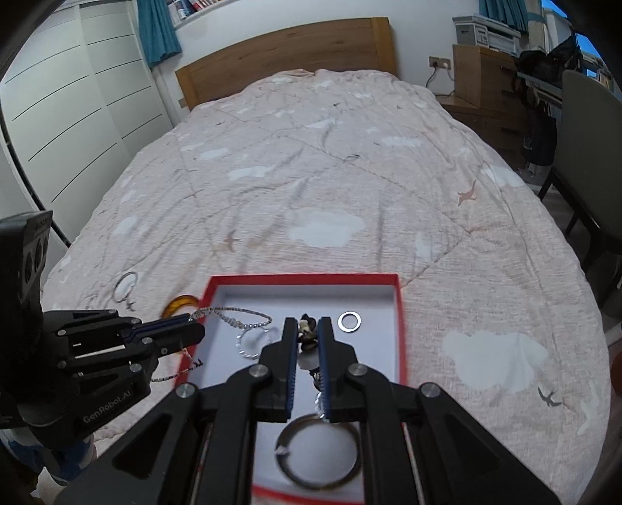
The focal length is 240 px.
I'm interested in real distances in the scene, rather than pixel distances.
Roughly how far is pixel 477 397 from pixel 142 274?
0.483 metres

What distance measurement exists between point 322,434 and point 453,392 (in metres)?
0.118

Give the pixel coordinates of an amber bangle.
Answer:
(181,303)

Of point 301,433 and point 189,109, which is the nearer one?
point 301,433

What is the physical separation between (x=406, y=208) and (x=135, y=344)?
339 millimetres

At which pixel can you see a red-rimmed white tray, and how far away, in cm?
[303, 279], 23.3 cm

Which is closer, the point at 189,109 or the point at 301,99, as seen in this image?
the point at 301,99

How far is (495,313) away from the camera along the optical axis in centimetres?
18.3

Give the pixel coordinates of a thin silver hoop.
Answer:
[126, 286]

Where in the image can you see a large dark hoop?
(317,453)

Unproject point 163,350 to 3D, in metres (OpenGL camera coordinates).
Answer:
(-0.092, -0.056, -0.125)

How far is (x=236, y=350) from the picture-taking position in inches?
9.15

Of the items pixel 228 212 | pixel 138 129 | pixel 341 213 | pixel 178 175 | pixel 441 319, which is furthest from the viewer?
pixel 138 129

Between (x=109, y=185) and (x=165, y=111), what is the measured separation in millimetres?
903

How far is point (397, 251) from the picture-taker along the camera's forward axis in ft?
0.877

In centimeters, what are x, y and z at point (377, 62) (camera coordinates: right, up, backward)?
(44.7, 127.5, -108.2)

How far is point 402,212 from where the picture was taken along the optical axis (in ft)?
1.008

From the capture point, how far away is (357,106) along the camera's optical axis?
2.322 feet

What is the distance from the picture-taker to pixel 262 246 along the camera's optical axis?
31.7 centimetres

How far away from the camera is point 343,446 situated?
0.154 meters

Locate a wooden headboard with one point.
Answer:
(288, 51)

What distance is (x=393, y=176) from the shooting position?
0.374 m

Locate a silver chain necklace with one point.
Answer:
(233, 317)
